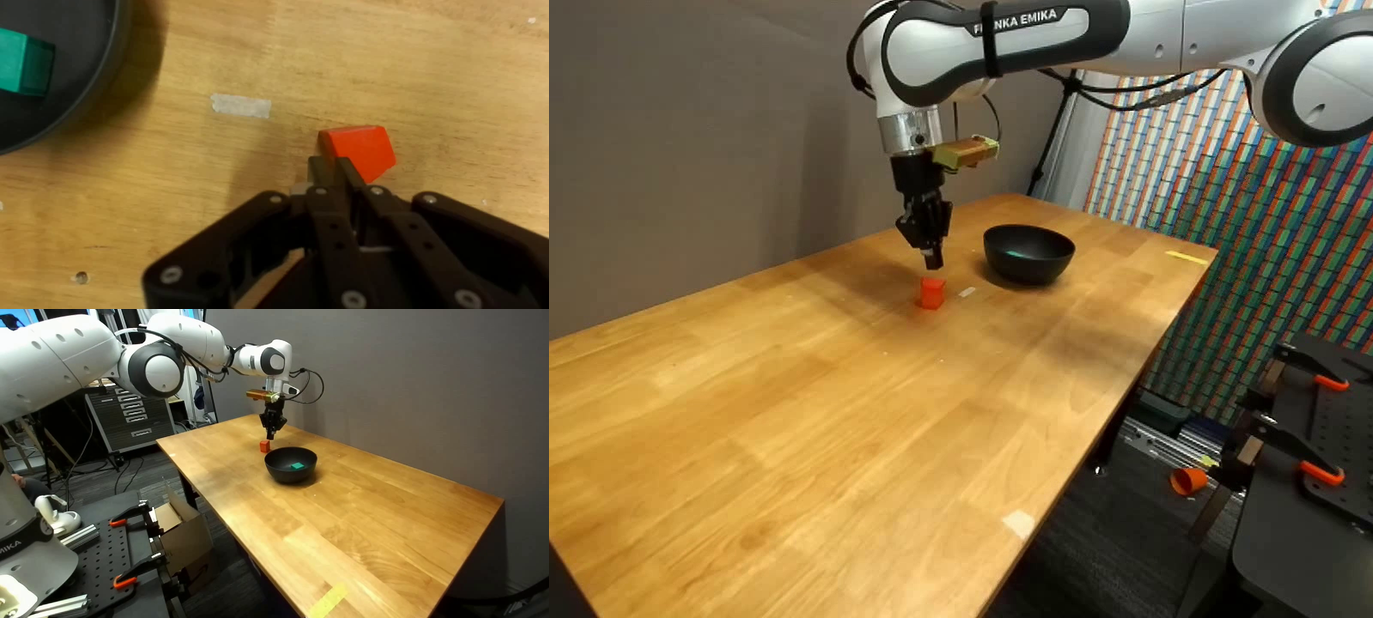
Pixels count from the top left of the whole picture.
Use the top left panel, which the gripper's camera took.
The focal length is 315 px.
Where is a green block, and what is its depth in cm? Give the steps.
Location: (25, 62)
Opposite edges: (18, 93), (28, 35)
Size in pixels = √((28 − 18)² + (93 − 35)²) = 59 px
Actual size ≈ 3.4 cm
Depth = focal length × actual size / size in pixels = 315 × 3.4 / 59 = 18.2 cm
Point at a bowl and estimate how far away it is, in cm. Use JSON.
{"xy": [83, 51], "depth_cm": 20.5}
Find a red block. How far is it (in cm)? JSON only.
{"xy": [365, 147], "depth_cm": 18.4}
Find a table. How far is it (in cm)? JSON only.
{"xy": [471, 108], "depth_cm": 22.5}
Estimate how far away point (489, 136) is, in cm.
22.8
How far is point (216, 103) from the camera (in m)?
0.218
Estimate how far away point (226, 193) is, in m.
0.226
